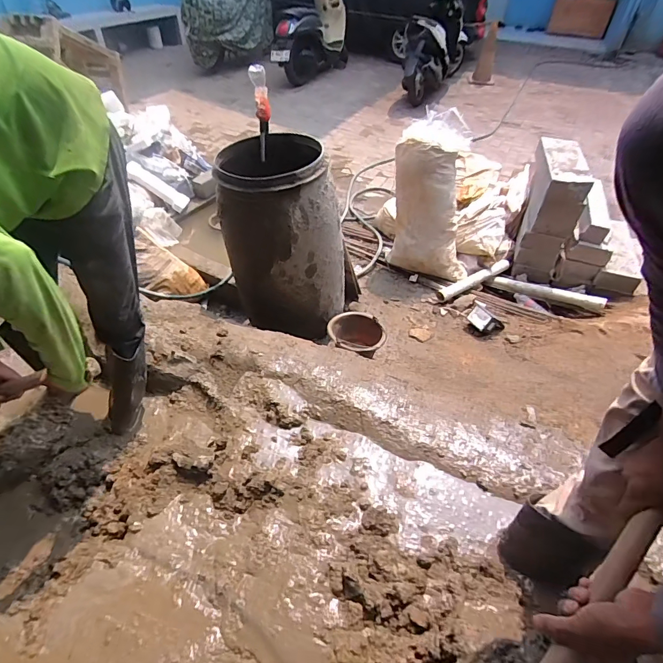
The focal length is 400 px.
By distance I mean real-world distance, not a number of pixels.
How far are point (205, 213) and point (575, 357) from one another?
2198 millimetres

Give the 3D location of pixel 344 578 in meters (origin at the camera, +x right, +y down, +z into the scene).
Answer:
(0.026, 0.520, 0.838)

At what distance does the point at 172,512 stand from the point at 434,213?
5.887ft

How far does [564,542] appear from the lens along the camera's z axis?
2.517 feet

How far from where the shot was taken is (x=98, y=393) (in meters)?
1.336

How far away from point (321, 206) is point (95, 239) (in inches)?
31.33

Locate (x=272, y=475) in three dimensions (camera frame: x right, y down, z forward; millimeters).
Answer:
(-151, 370, 1024)

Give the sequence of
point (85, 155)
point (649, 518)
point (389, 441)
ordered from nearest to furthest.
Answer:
point (649, 518) < point (85, 155) < point (389, 441)

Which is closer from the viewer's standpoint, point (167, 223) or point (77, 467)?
point (77, 467)

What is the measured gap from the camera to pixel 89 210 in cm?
88.5

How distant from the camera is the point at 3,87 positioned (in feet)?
2.274

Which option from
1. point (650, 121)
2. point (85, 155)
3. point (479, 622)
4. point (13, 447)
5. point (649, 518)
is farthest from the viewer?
point (13, 447)

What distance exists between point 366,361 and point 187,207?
6.471 feet

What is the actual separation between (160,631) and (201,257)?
1.831 meters

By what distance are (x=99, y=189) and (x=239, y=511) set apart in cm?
82.8

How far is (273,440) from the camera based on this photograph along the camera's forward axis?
1.108m

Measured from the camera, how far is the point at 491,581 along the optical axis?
842 mm

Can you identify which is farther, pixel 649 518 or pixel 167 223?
pixel 167 223

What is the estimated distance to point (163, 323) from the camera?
135.8 centimetres

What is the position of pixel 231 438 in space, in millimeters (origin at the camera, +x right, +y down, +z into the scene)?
(-282, 301, 1113)

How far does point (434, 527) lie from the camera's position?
0.922 metres

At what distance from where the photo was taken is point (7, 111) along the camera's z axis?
0.697 meters

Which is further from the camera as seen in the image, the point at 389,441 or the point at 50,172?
the point at 389,441
